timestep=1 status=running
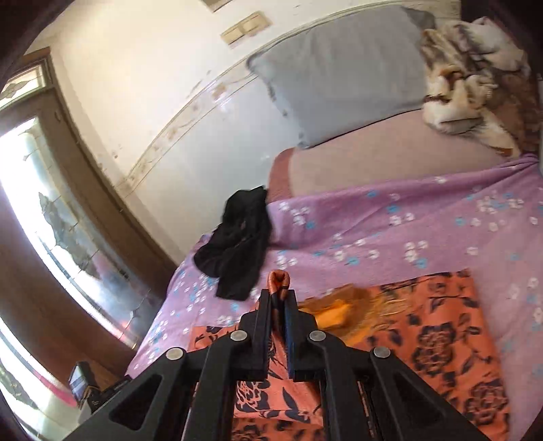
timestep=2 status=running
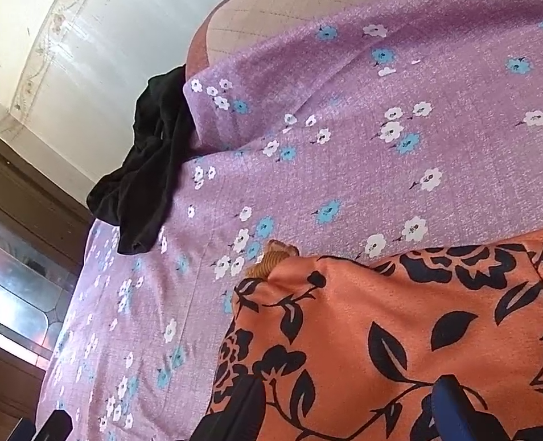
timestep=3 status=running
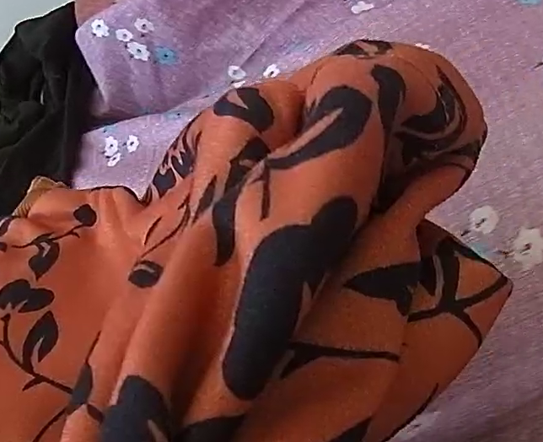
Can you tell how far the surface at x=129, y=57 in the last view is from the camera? It's 54.0 cm away.
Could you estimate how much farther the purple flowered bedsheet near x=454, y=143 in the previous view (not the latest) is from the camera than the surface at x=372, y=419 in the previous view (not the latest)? Looks like 11.8 cm.
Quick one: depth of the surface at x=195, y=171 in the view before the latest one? Maybe 53.4 cm.
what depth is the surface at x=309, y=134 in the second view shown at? Its depth is about 37.7 cm.
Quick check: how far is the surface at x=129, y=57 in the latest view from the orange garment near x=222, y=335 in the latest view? My estimate is 52.2 cm.
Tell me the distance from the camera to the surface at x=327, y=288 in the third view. Roughly 8.7 cm.
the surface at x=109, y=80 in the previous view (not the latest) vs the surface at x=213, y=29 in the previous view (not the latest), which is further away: My answer is the surface at x=109, y=80 in the previous view (not the latest).
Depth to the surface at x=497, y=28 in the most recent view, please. About 33.8 cm.
